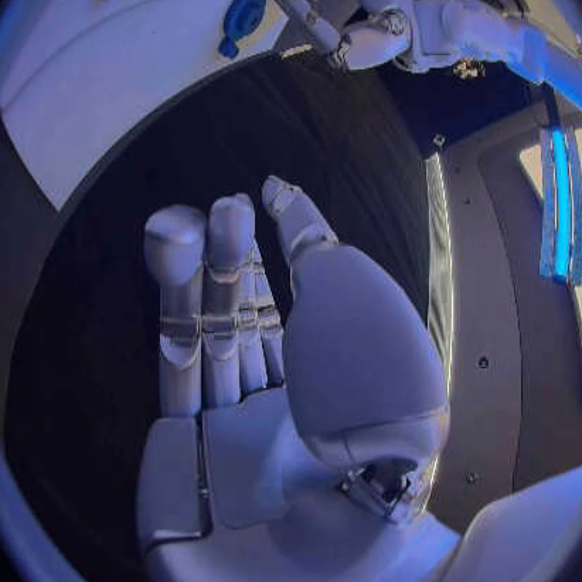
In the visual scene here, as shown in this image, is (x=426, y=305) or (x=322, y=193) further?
(x=426, y=305)

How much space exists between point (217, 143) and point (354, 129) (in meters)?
0.966

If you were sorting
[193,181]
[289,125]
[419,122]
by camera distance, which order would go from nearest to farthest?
[193,181]
[289,125]
[419,122]

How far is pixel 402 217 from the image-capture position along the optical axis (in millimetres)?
1303

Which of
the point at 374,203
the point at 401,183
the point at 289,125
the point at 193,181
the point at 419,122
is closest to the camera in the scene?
the point at 193,181

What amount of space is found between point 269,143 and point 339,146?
18.74 inches

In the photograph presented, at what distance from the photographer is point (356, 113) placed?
3.702 ft

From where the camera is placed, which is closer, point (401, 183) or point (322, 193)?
point (322, 193)

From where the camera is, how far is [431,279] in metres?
1.474

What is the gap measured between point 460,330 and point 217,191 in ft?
5.855

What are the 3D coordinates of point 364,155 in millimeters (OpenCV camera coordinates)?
(497, -734, 1107)

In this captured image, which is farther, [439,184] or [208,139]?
[439,184]

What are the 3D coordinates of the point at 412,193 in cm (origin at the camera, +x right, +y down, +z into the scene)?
(114.4, -72.3, 148.2)

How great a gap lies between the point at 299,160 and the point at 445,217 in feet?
5.566

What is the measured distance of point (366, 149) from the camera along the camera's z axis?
1123 mm

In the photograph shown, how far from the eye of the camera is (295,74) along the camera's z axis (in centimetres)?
85.4

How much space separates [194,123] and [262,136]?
0.954ft

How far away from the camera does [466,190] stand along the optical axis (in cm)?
135.1

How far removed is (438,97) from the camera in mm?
1392

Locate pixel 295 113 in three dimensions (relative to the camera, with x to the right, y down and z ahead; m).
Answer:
(0.016, -0.729, 0.821)

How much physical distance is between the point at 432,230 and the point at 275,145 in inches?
68.67

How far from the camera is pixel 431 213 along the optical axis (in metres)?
1.660

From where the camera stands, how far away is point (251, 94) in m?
0.695
